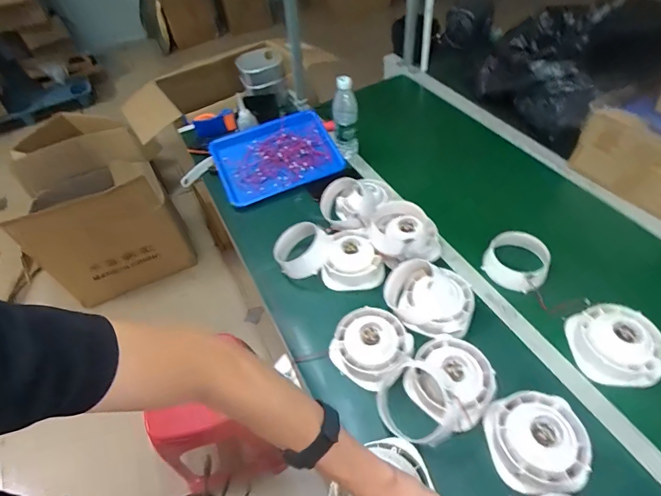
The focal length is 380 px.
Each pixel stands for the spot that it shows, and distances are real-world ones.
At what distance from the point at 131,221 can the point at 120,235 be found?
0.096 metres

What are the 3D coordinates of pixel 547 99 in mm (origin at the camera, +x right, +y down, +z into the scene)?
(572, -391, 1016)

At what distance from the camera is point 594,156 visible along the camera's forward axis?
92.5cm

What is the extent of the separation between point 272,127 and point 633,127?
0.885 metres

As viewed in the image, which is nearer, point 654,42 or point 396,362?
point 396,362

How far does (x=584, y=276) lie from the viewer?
1030 millimetres

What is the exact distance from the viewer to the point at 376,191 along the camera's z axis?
3.008 ft

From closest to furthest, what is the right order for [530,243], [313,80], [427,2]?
1. [530,243]
2. [427,2]
3. [313,80]

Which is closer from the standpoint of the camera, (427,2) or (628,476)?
(628,476)

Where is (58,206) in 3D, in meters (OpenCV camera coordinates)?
(-0.971, -0.148, 1.376)

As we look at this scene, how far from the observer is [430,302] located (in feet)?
2.396

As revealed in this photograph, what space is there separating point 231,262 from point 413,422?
135.9cm

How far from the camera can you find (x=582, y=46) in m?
0.962

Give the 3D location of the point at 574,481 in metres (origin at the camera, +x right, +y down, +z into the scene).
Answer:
(0.348, 0.333, 0.549)

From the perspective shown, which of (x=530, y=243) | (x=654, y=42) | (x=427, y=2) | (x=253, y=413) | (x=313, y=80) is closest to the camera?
(x=253, y=413)

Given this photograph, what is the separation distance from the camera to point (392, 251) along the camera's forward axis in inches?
32.17

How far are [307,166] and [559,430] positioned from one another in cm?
81.4

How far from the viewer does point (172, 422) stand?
99.5cm

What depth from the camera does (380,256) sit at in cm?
83.1

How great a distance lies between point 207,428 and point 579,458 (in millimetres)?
824

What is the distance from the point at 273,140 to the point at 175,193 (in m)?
1.152

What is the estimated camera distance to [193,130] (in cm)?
131.8

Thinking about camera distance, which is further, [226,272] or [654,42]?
[226,272]
